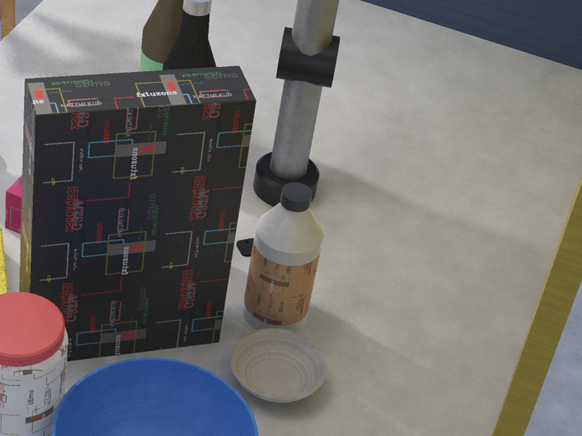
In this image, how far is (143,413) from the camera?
4.316 ft

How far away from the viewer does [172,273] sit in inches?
52.91

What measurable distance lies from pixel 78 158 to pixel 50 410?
0.734 feet

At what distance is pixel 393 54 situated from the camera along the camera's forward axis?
1.890m

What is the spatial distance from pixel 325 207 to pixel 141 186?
1.311 feet

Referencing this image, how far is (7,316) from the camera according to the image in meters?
1.213

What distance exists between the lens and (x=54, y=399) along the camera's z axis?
4.057ft

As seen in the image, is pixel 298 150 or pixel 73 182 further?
pixel 298 150

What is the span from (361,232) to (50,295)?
0.418m

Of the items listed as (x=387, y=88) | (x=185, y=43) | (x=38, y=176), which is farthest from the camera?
(x=387, y=88)

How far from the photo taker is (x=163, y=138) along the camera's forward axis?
123.2 centimetres

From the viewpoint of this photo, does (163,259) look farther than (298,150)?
No

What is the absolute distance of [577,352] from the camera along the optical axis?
2.765 m

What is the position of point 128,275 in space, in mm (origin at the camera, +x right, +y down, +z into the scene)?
(-153, 55, 1328)

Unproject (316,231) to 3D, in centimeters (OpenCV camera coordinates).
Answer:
(2.5, 1.3, 138.8)

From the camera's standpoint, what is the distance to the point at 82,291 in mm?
1323

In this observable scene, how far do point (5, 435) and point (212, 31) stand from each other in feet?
2.568
